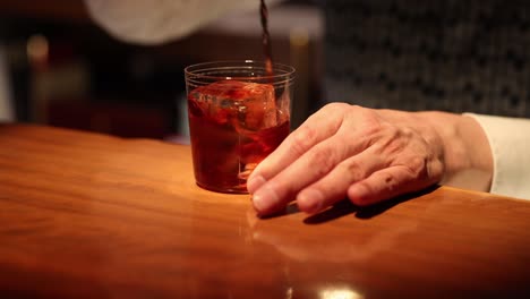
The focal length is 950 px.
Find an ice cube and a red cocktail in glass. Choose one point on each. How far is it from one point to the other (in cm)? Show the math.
Ice cube: pixel (238, 103), depth ≈ 71.0 cm
Red cocktail in glass: pixel (236, 119), depth ≈ 70.9 cm
Offset in the image plane ≈ 1.2 cm
Depth offset = 71.0 − 70.9 = 0.1 cm
Straight-line distance = √(offset in the image plane² + depth offset²) = √(1.2² + 0.1²) = 1.2 cm
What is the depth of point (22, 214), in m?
0.676
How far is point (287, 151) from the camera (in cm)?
70.3
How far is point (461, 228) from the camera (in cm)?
66.7
